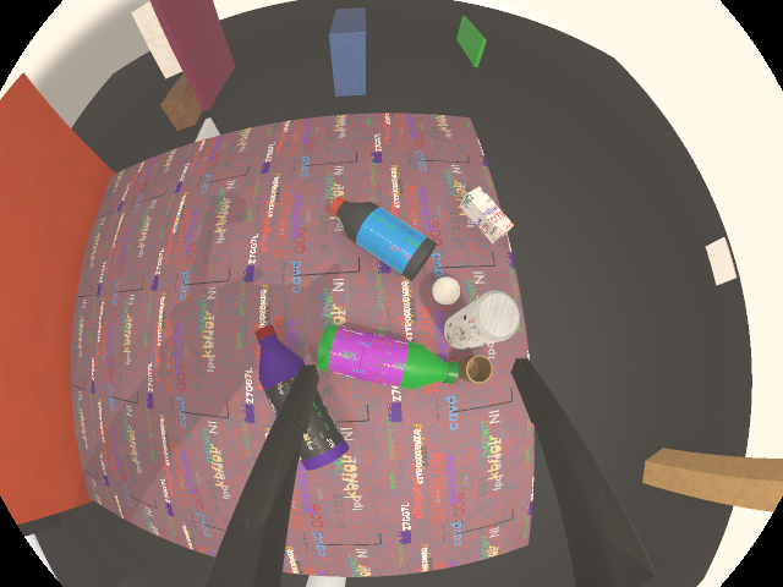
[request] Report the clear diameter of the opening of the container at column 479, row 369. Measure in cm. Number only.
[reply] 3.3
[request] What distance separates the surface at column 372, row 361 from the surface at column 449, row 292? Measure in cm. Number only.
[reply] 13.8
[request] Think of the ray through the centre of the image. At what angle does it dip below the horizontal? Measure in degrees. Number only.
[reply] 75
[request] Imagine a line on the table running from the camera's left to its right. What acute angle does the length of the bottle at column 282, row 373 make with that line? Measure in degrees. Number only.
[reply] 62
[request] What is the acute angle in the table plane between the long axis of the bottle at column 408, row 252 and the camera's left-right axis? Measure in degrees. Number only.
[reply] 35
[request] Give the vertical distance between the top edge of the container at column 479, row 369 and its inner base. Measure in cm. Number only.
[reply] 4.3
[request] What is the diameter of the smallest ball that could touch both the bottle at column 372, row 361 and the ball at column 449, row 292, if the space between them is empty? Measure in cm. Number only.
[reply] 6.6
